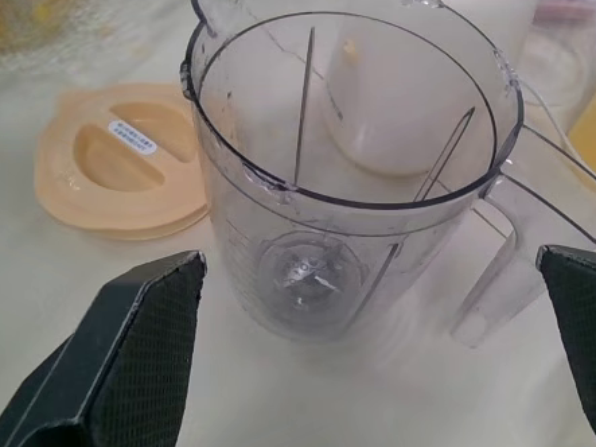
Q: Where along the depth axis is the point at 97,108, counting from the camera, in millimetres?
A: 369 millimetres or so.
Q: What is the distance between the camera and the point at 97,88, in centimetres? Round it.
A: I'd estimate 41 centimetres.
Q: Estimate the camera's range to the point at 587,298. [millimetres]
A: Estimated at 80 millimetres.
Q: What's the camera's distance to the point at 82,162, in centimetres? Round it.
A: Approximately 35 centimetres.
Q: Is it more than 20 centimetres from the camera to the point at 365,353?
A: yes
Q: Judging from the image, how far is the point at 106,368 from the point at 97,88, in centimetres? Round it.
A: Roughly 39 centimetres.
